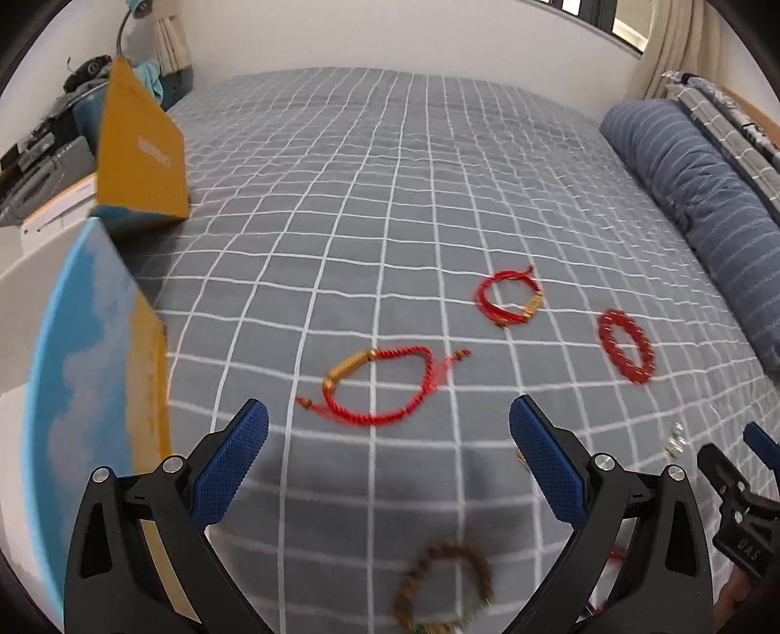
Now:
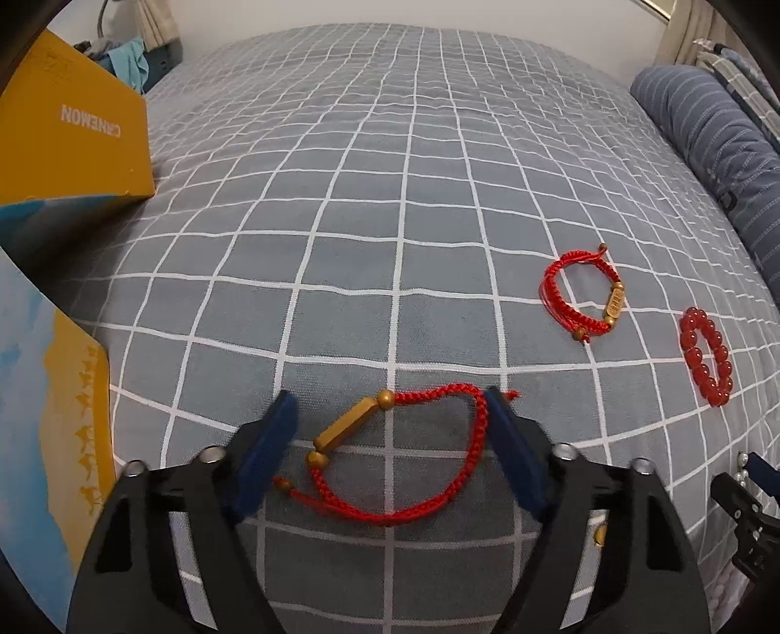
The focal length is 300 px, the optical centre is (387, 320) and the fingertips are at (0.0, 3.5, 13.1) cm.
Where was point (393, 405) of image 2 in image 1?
[376, 357]
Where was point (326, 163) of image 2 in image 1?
[331, 208]
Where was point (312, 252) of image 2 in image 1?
[324, 270]
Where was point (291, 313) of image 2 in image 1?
[311, 306]
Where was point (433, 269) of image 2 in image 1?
[402, 283]
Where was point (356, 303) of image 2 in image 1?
[352, 301]
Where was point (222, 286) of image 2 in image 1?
[262, 288]
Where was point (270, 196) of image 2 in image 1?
[291, 230]
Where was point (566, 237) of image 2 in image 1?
[502, 262]
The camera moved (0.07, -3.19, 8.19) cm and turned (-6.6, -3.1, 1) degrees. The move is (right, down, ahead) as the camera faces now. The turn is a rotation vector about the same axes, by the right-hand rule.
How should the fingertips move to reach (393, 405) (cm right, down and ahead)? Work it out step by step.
In image 1: (376, 357)
Lens distortion: small
With the camera's turn undone = (376, 357) rotated by (6.6, 3.1, -1) degrees = (393, 322)
Shift in y = 322 - 405 = -83 px
Pixels from centre = 322 - 320 = 2 px
Depth = (focal length * move down - pixels from centre * move ahead) / shift = (300 * (-3.19) - 2 * 8.19) / (-83) = (-957 - 16.38) / (-83) = -973.38 / (-83) = 11.7 cm
Right of the camera = (x - centre x) * depth / focal length = (393 - 387) * 11.7 / 300 = 0.2 cm
Down from the camera = (y - centre y) * depth / focal length = (405 - 320) * 11.7 / 300 = 3.3 cm
Offset = (right, down, depth) - fingertips = (0.2, 3.3, 11.7) - (0.0, 3.5, 13.1) = (0.2, -0.2, -1.4) cm
Would the fingertips close on that exact spot? yes
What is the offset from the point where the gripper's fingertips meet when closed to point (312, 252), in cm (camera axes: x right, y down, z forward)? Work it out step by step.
In image 1: (324, 270)
Lens distortion: small
With the camera's turn undone = (324, 270) rotated by (6.6, 3.1, -1) degrees = (338, 235)
Shift in x = 338 - 312 = 26 px
Pixels from centre = 338 - 387 = -49 px
Depth = (focal length * move right - pixels from centre * move ahead) / shift = (300 * 0.07 - (-49) * 8.19) / 26 = (21 - (-401.31)) / 26 = 422.31 / 26 = 16.2 cm
Right of the camera: about -4.2 cm
Down from the camera: about -3.8 cm
Offset = (right, down, depth) - fingertips = (-4.2, -3.8, 16.2) - (0.0, 3.5, 13.1) = (-4.2, -7.3, 3.1) cm
Would the fingertips close on that exact spot? no
